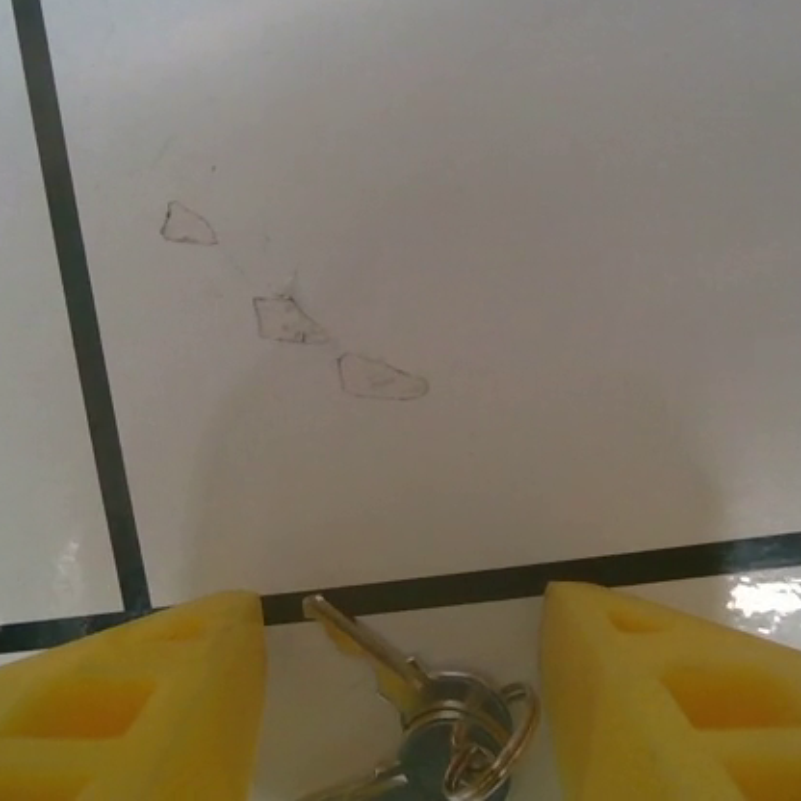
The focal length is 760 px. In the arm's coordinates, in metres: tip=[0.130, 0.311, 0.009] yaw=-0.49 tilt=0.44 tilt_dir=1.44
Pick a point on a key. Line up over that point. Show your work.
Key: at (359, 645)
Going straight down, the gripper lands at: (406, 619)
Offset right in the image: about -0.006 m
Offset up in the image: about -0.004 m
Image right, in the arm's axes = (cos(yaw), sin(yaw)) = (cos(-0.49), sin(-0.49)) = (0.882, -0.471)
Image up, in the arm's axes = (-sin(yaw), cos(yaw)) = (0.471, 0.882)
Move = offset right * image right + offset up * image up = -0.006 * (0.882, -0.471) + (-0.004) * (0.471, 0.882) = (-0.007, -0.001) m
New position = tip + move = (0.130, 0.311) + (-0.007, -0.001) = (0.123, 0.310) m
Length of the move = sqrt((-0.007)^2 + (-0.001)^2) = 0.007 m
Lined up before moving (within 0.02 m)? 0.007 < 0.02, so yes
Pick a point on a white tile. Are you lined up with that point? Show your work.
White tile: at (445, 166)
Going straight down, the gripper lands at: (406, 619)
Offset right in the image: about 0.006 m
Offset up in the image: about 0.055 m
Image right, in the arm's axes = (cos(yaw), sin(yaw)) = (cos(-0.49), sin(-0.49)) = (0.882, -0.471)
Image up, in the arm's axes = (-sin(yaw), cos(yaw)) = (0.471, 0.882)
Move = offset right * image right + offset up * image up = 0.006 * (0.882, -0.471) + 0.055 * (0.471, 0.882) = (0.031, 0.046) m
New position = tip + move = (0.130, 0.311) + (0.031, 0.046) = (0.161, 0.357) m
Length of the move = sqrt(0.031^2 + 0.046^2) = 0.055 m
Lined up (within 0.02 m)? 0.055 >= 0.02, so no
